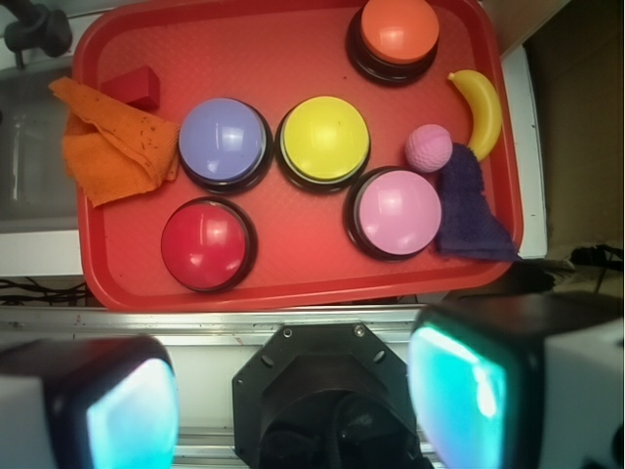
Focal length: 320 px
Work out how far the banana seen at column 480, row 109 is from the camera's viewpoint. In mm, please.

About 293 mm.

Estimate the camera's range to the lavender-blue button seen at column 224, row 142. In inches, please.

Roughly 10.4 in from the viewpoint.

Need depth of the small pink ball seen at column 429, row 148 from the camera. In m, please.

Somewhere near 0.273 m.

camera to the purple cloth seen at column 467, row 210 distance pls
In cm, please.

Looks like 28.9 cm.

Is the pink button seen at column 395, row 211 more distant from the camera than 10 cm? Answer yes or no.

Yes.

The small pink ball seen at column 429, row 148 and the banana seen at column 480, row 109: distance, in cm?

Roughly 7.7 cm in a straight line.

